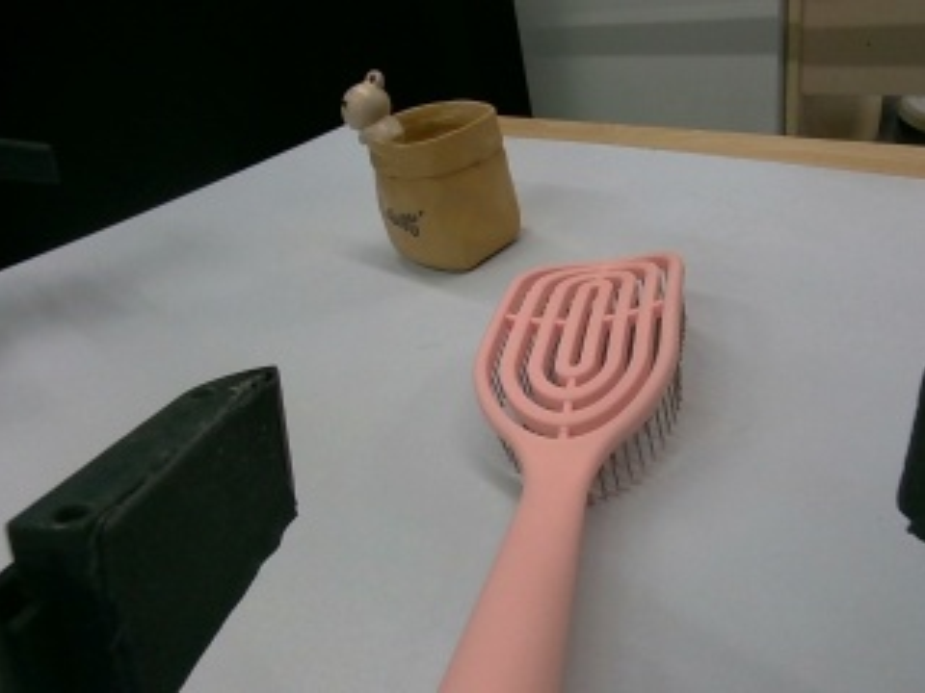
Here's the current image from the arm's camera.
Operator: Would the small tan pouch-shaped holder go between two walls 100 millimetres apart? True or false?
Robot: True.
